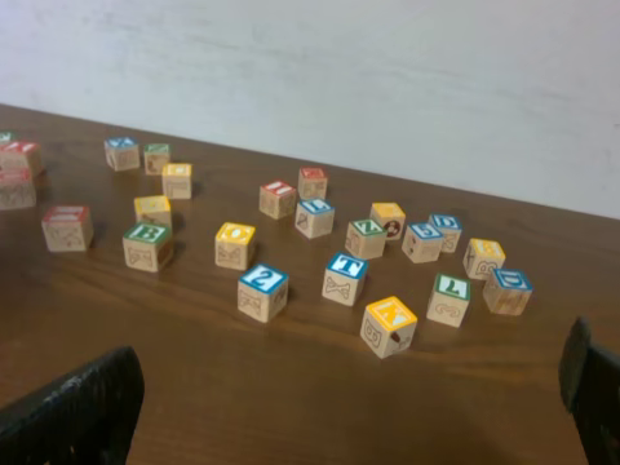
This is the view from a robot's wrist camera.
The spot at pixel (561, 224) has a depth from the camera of 53.0 centimetres.
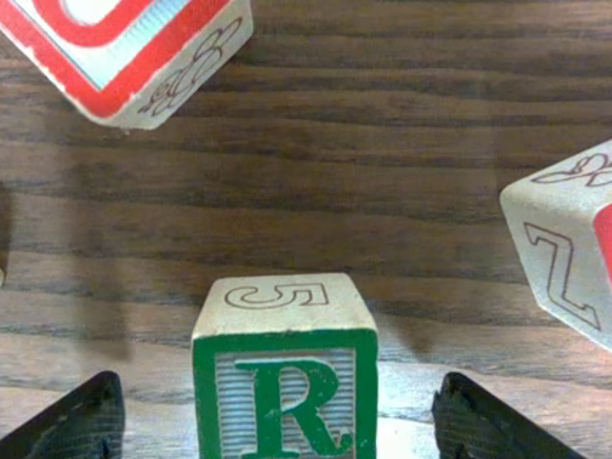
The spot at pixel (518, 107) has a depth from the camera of 9.8 centimetres.
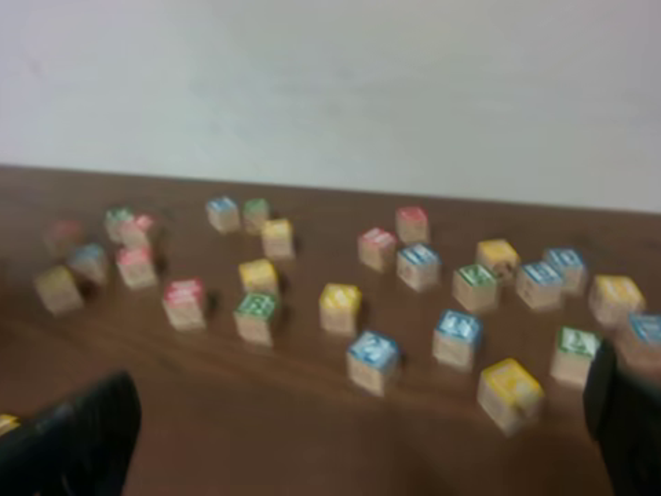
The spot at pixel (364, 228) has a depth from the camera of 54.7 centimetres.
